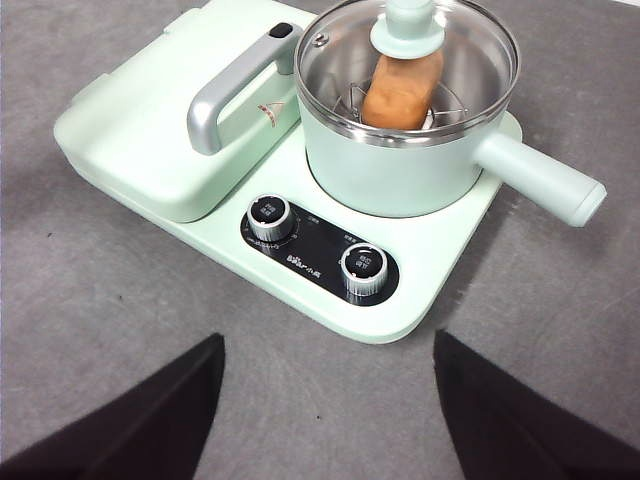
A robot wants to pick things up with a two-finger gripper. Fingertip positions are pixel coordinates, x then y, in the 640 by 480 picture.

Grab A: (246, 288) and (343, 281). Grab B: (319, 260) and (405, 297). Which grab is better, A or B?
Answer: B

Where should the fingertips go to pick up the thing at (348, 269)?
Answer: [[325, 271], [401, 275]]

